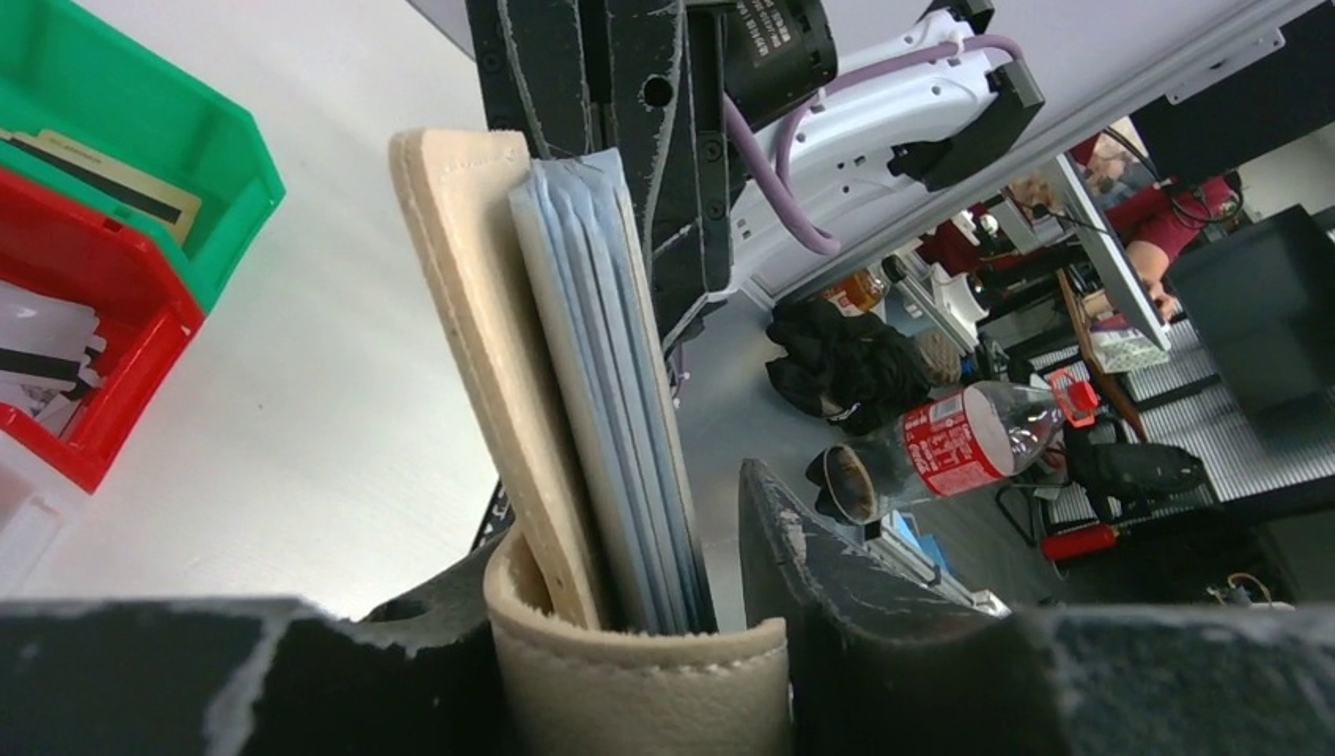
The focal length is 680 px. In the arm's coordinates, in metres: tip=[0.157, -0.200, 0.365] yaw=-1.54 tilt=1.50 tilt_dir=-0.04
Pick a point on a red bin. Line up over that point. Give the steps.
Red bin: at (40, 339)
Spot straight below the gripper: (237, 686)
Gap right in the image ≈ -0.148 m
Gap up in the image ≈ 0.156 m
Image right, in the arm's axes = (cos(yaw), sin(yaw)) = (cos(-1.54), sin(-1.54)) = (0.031, -1.000)
Image up, in the arm's axes = (-sin(yaw), cos(yaw)) = (1.000, 0.031)
Move = gap right · image right + gap up · image up = -0.148 · (0.031, -1.000) + 0.156 · (1.000, 0.031) = (0.151, 0.153) m
Goal = tip + move = (0.157, -0.200) + (0.151, 0.153) = (0.308, -0.047) m
Distance to move = √(0.151² + 0.153²) = 0.215 m
Lined up before the move (within 0.02 m)? 0.215 ≥ 0.02, so no
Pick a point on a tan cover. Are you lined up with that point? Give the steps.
Tan cover: at (473, 315)
Spot straight below the gripper: (237, 686)
Gap right in the image ≈ -0.070 m (measured parallel to the ground, though from here the point appears right of the landing spot)
Gap up in the image ≈ -0.026 m (measured parallel to the ground, though from here the point appears above the landing spot)
Image right, in the arm's axes = (cos(yaw), sin(yaw)) = (cos(-1.54), sin(-1.54)) = (0.031, -1.000)
Image up, in the arm's axes = (-sin(yaw), cos(yaw)) = (1.000, 0.031)
Move = gap right · image right + gap up · image up = -0.070 · (0.031, -1.000) + (-0.026) · (1.000, 0.031) = (-0.028, 0.069) m
Goal = tip + move = (0.157, -0.200) + (-0.028, 0.069) = (0.129, -0.131) m
Distance to move = √((-0.028)² + 0.069²) = 0.074 m
Lined up (within 0.02 m)? 0.074 ≥ 0.02, so no
